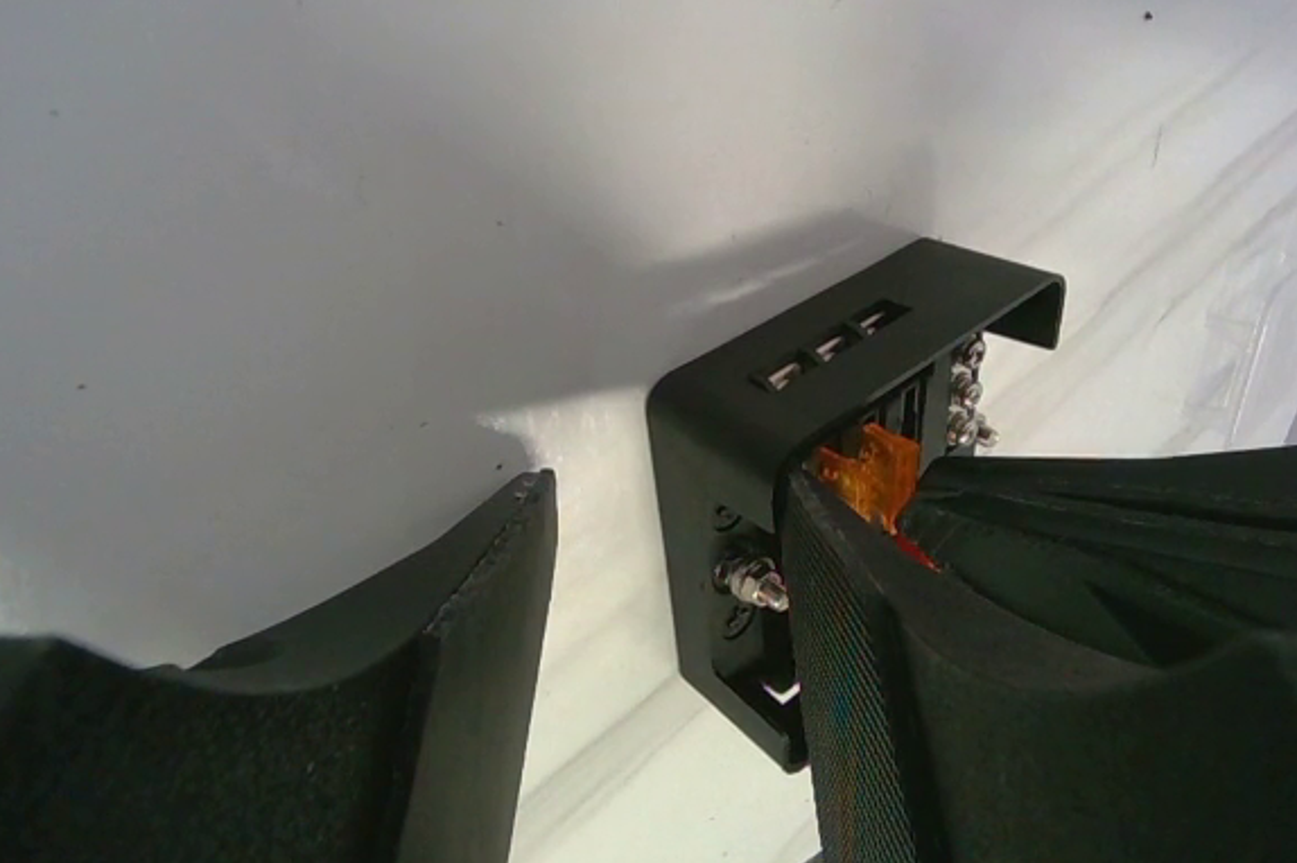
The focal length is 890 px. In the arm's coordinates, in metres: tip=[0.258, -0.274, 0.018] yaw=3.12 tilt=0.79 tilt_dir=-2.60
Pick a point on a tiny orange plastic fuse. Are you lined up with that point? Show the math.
Tiny orange plastic fuse: pixel (875, 482)
Spot straight below the gripper: (591, 453)
Error right in the image ≈ 0.039 m
Error up in the image ≈ -0.007 m
Image right, in the arm's axes = (cos(yaw), sin(yaw)) = (cos(3.12), sin(3.12)) = (-1.000, 0.022)
Image up, in the arm's axes = (-sin(yaw), cos(yaw)) = (-0.022, -1.000)
Move = error right * image right + error up * image up = 0.039 * (-1.000, 0.022) + (-0.007) * (-0.022, -1.000) = (-0.039, 0.008) m
New position = tip + move = (0.258, -0.274) + (-0.039, 0.008) = (0.219, -0.266) m
Length of the move = sqrt((-0.039)^2 + 0.008^2) = 0.040 m
Lined up (within 0.02 m)? 0.040 >= 0.02, so no
